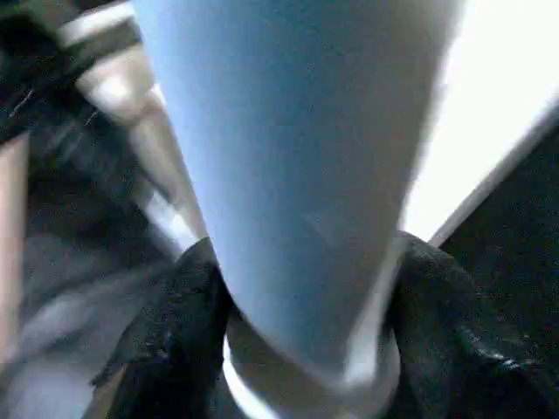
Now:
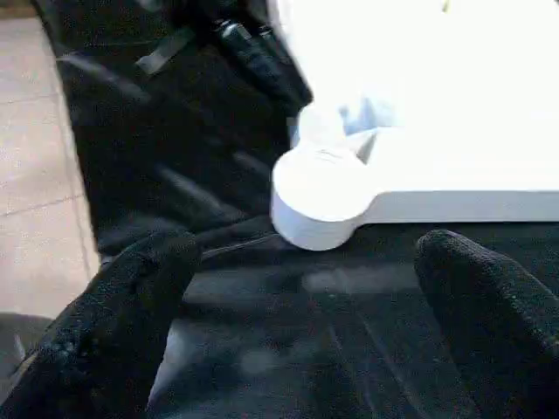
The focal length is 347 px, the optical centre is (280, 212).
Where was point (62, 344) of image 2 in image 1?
on the gripper
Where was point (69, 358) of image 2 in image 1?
on the gripper
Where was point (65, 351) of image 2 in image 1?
on the gripper
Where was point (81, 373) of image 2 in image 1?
on the gripper
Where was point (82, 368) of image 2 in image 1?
on the gripper
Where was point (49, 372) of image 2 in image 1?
on the gripper
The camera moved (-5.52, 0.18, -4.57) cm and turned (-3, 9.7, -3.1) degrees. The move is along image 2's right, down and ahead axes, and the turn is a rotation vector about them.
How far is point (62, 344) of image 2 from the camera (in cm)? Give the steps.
In image 1: it moves with the camera, so can't triangulate
Depth ~ 5.5 cm
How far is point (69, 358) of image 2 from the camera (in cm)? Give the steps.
In image 1: it moves with the camera, so can't triangulate
Depth ~ 5.4 cm
